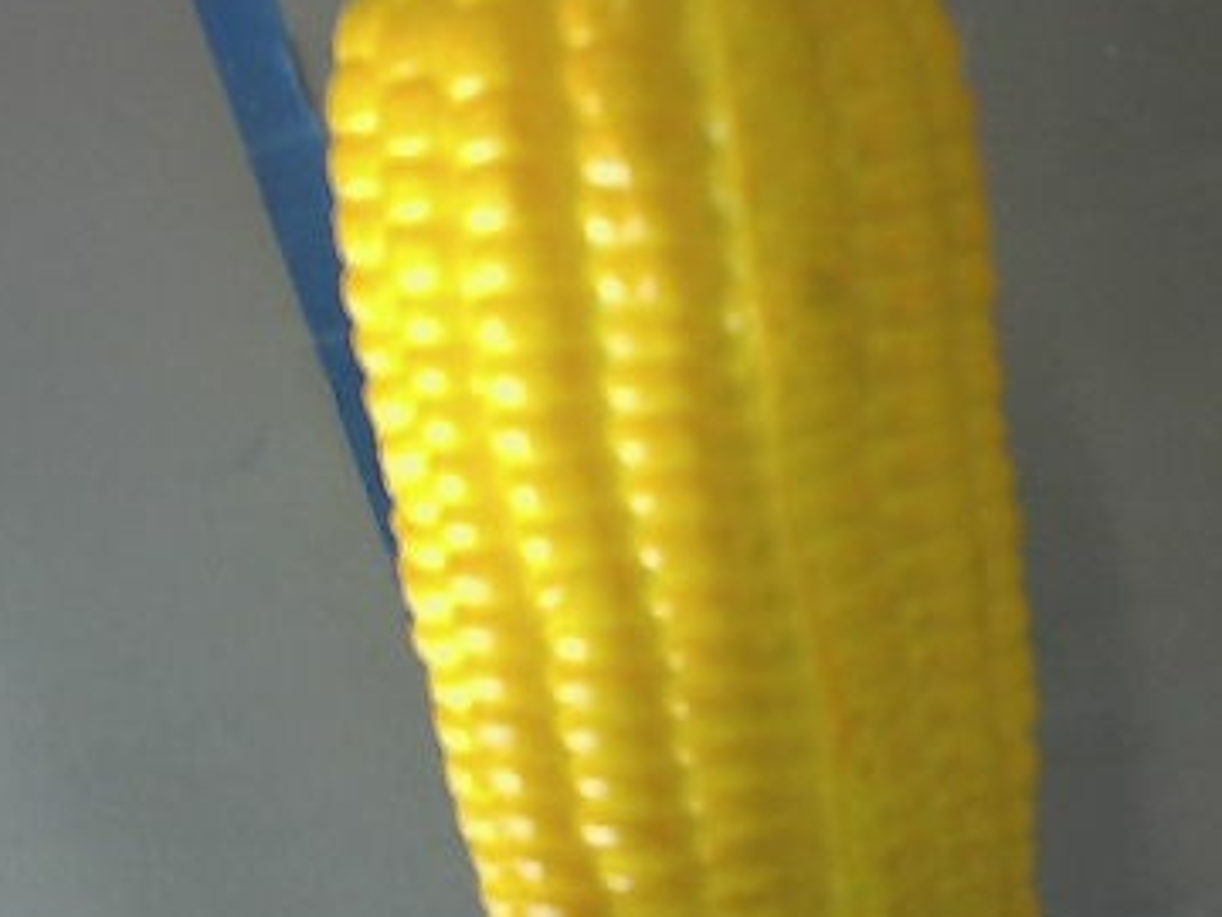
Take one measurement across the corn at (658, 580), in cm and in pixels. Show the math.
Physical span: about 4.6 cm
Endpoints: (413, 605), (1017, 544)
Span in pixels = sqrt((1017 - 413)^2 + (605 - 544)^2) = 607 px
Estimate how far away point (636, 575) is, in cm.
10.7
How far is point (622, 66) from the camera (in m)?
0.101
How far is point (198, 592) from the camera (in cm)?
21.0
